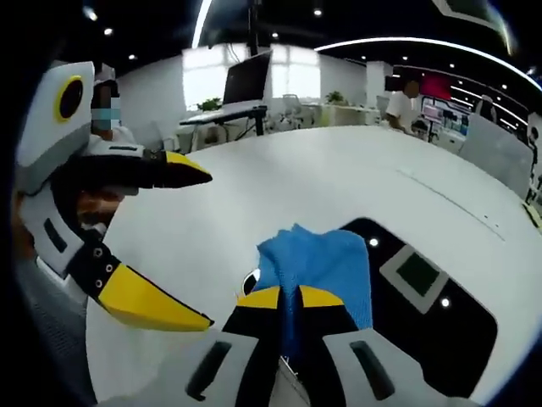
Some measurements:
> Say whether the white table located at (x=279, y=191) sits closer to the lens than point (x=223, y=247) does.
no
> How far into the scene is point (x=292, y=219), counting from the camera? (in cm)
Close to 20 cm.
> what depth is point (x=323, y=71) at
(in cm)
It's 397 cm away.
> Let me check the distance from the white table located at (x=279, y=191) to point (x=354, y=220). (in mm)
Straight line: 116 mm.
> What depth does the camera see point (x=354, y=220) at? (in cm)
Around 19 cm.
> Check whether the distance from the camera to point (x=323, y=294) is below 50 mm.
no
